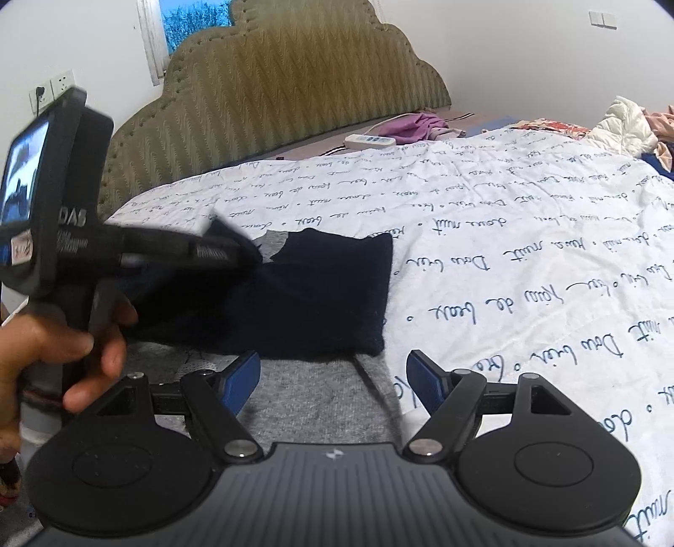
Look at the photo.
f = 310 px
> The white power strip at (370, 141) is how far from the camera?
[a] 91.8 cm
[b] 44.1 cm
a
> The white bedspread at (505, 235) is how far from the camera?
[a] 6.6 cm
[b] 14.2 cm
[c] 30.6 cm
c
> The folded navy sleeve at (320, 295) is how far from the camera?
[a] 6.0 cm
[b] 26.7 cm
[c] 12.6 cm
b
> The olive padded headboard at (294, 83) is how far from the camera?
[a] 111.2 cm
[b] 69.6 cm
a
